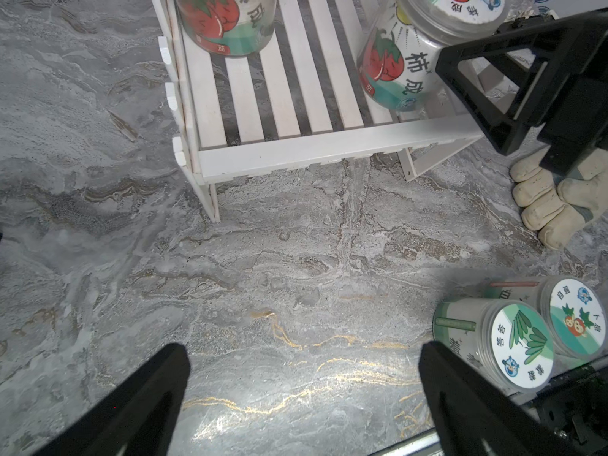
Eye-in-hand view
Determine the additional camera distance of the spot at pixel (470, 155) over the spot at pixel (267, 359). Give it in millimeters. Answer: 115 mm.
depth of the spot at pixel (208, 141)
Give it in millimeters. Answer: 200 mm, roughly.
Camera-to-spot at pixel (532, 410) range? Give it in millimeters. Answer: Its depth is about 350 mm.
